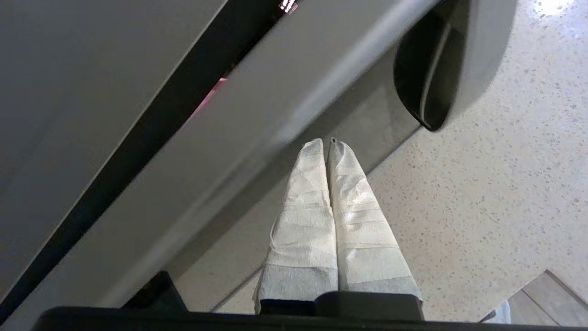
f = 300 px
Prompt: Has the spot at (475, 296) got more than 74 centimeters of space between it and the camera? Write 1 for yes and 0 for no.
Response: 0

Prompt: Estimate how far from the lens the spot at (430, 267) is. (in centimeters)
Response: Roughly 33.8 centimeters from the viewpoint.

Prompt: More than 60 centimeters between the camera and the spot at (535, 263)? Write 1 for yes and 0 for no.
Response: 0

Prompt: Estimate the camera's range to the spot at (559, 238). (in centimeters)
Response: 30.2 centimeters, roughly.

Prompt: From the camera, how far is the spot at (376, 174) in centimeters?
Response: Roughly 36.8 centimeters from the viewpoint.

Prompt: please estimate depth for the spot at (535, 112)
(in centimeters)
Response: It's roughly 31.9 centimeters from the lens.

